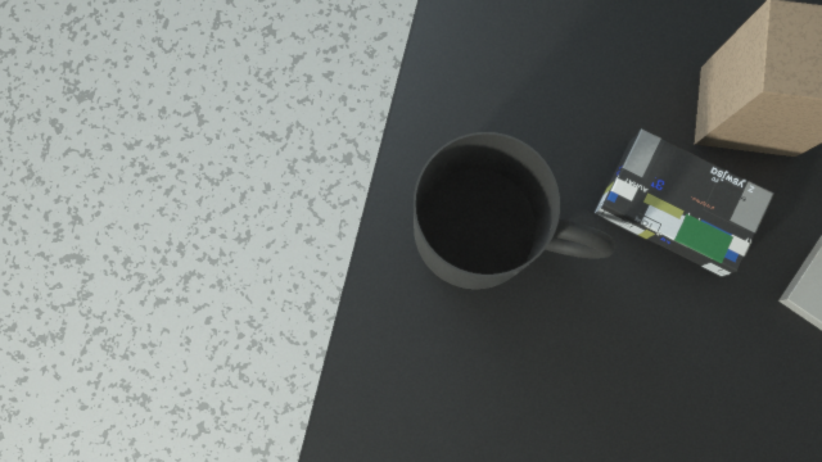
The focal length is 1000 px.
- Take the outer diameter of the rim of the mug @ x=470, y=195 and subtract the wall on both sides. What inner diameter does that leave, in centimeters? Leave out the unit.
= 7.1
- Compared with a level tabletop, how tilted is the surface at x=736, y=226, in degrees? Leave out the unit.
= 0
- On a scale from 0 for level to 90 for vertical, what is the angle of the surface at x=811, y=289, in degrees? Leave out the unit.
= 0
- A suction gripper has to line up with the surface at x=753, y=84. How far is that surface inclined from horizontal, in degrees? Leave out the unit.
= 90
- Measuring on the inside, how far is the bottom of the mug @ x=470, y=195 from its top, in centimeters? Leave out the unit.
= 8.8
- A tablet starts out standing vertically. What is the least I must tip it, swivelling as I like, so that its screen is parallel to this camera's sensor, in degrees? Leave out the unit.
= 82
